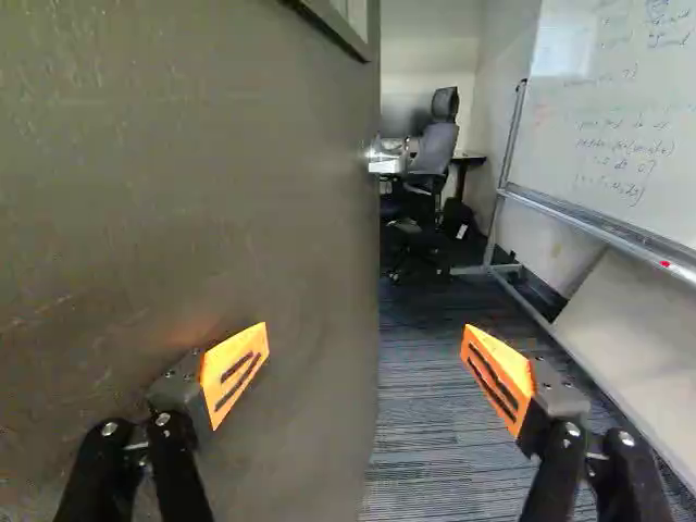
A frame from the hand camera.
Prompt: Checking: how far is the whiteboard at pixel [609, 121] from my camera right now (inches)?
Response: 36.6 in

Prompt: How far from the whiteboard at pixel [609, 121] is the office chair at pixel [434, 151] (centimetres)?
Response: 101.6 cm

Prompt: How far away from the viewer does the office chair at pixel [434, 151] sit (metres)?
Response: 1.820 m

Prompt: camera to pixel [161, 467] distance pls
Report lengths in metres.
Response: 0.087 m

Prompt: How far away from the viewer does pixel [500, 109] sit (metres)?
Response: 2.133 m

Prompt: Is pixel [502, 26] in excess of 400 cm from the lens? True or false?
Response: false

